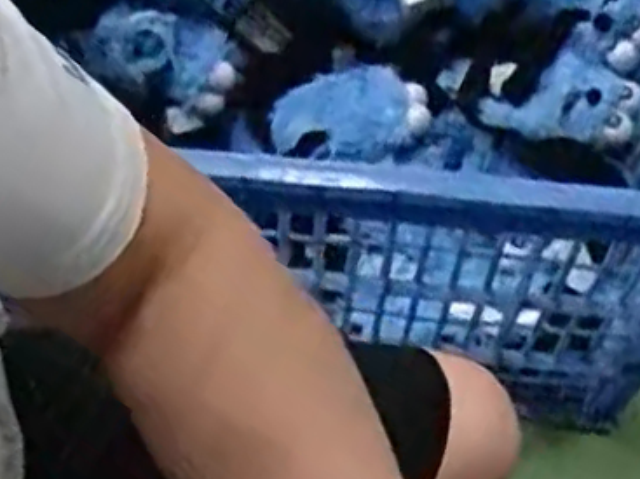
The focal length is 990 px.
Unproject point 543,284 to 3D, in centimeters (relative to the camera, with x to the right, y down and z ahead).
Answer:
(19.9, 4.1, 87.6)

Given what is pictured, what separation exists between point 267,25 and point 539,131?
0.36m

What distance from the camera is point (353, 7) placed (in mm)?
1161

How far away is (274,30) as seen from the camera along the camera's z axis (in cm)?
119.5

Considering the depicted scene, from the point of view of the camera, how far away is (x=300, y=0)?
1172 mm

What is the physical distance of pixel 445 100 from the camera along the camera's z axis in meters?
1.16

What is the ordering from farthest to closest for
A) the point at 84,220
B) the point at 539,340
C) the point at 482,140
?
the point at 482,140 > the point at 539,340 > the point at 84,220

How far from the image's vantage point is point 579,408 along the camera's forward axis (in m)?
1.09

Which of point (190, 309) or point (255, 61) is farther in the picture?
point (255, 61)

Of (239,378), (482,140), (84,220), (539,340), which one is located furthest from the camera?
(482,140)

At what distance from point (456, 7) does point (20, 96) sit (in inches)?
38.36

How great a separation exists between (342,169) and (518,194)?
0.13 metres

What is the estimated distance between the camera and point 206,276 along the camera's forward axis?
40.9 cm

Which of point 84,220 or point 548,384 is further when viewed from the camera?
point 548,384

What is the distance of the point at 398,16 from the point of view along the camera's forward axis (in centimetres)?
116.1

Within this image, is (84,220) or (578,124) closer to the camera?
(84,220)

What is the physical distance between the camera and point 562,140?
1049 millimetres

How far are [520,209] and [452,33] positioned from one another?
54.8cm

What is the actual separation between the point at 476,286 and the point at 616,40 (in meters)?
0.33

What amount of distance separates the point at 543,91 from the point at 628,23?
116mm

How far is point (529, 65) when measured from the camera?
112.9cm

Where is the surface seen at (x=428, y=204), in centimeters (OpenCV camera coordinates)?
(8.4, -2.7, 76.2)

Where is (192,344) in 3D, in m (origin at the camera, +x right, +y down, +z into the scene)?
(-0.052, 0.043, 0.406)
